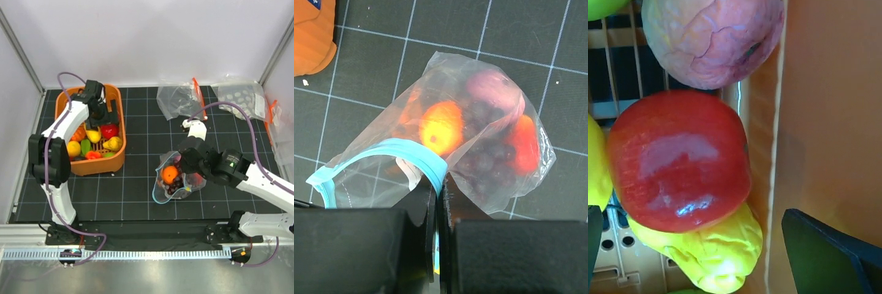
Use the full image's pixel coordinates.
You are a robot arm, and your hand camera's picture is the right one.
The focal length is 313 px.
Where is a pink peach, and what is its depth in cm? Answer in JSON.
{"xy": [710, 29], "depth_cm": 12.7}
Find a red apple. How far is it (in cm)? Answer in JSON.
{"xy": [678, 160], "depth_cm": 14.6}
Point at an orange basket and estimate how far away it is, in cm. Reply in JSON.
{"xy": [857, 101], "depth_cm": 11.6}
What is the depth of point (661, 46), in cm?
14.0
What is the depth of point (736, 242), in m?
0.190
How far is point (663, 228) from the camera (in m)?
0.160
